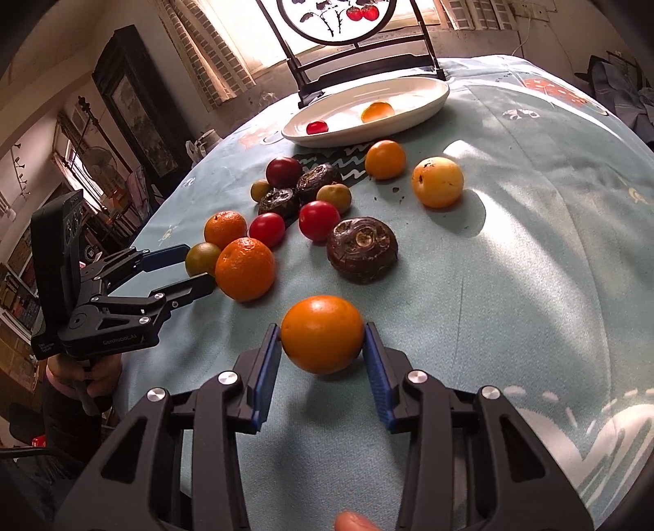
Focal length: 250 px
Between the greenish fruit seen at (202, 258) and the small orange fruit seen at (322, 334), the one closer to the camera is the small orange fruit.
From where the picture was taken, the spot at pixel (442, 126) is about 23.3 centimetres away.
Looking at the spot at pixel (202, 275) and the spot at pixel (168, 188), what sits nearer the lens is the spot at pixel (202, 275).
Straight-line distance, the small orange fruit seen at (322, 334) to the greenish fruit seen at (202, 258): 14.9 centimetres.
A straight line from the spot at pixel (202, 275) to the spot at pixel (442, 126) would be 29.1 centimetres long.
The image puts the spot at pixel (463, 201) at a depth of 15.5 centimetres.
